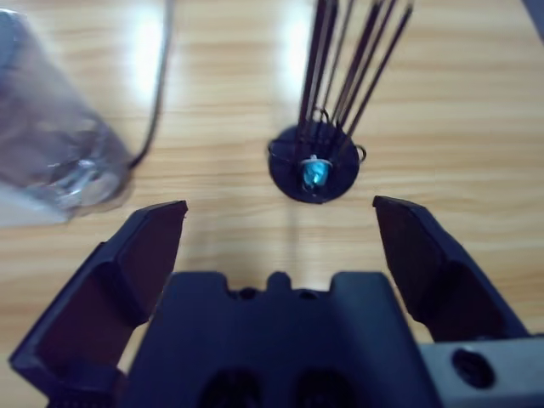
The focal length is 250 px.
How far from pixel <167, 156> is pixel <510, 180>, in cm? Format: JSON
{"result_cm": 43.1}
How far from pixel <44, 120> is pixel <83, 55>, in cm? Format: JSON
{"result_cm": 27.2}
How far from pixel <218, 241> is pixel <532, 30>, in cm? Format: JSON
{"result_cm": 60.9}
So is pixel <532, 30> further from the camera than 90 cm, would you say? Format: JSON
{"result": false}
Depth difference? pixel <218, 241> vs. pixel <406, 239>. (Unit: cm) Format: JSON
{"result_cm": 19.2}
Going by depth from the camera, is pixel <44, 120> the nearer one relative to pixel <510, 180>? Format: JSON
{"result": true}
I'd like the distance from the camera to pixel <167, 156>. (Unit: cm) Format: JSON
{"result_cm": 31.3}
